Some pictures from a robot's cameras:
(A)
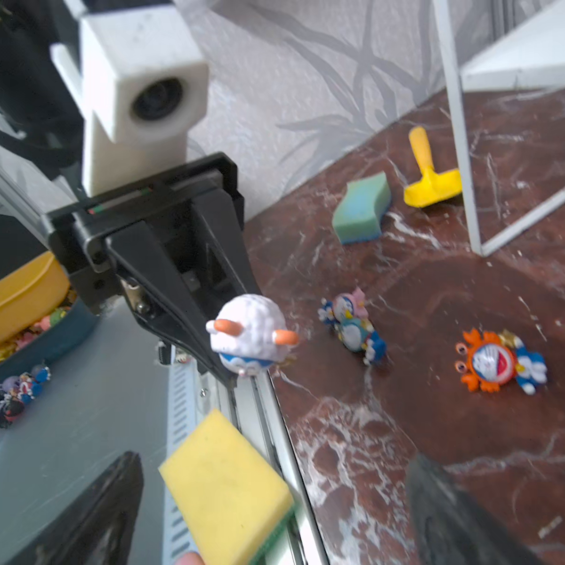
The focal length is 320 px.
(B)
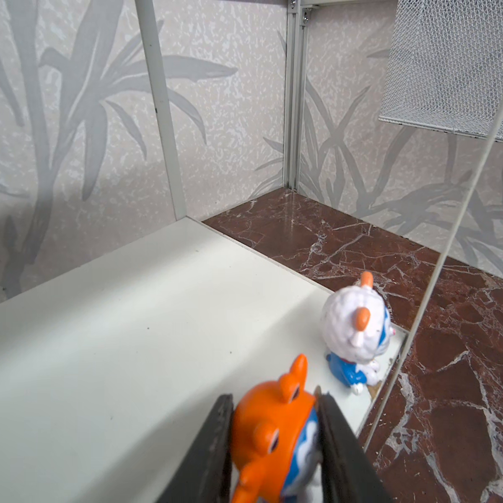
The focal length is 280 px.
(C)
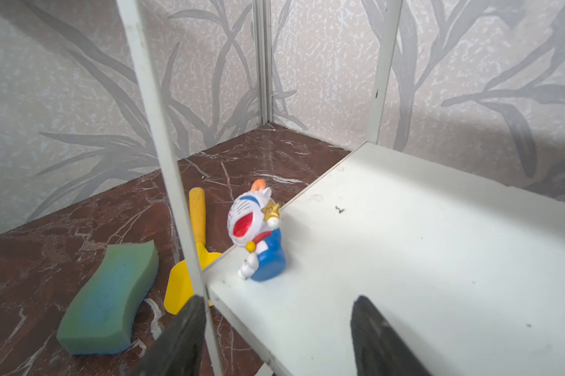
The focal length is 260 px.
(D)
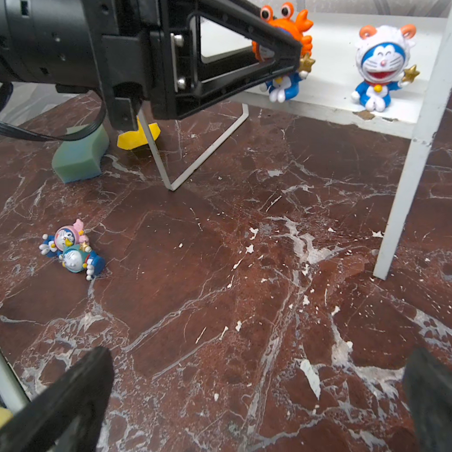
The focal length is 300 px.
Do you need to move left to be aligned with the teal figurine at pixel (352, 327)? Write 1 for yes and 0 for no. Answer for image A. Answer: 0
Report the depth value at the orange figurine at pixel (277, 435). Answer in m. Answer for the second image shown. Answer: Depth: 0.073 meters.
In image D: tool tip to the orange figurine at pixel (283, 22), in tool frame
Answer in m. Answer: You'd move 0.019 meters to the right, 0.092 meters up and 0.130 meters forward.
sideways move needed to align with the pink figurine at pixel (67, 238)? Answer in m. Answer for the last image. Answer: Probably 0.209 meters to the left.
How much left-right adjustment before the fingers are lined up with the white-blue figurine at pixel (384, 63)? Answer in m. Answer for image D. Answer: For the white-blue figurine at pixel (384, 63): 0.080 meters to the right.
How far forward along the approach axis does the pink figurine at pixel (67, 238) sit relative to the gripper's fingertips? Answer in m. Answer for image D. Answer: 0.218 meters.
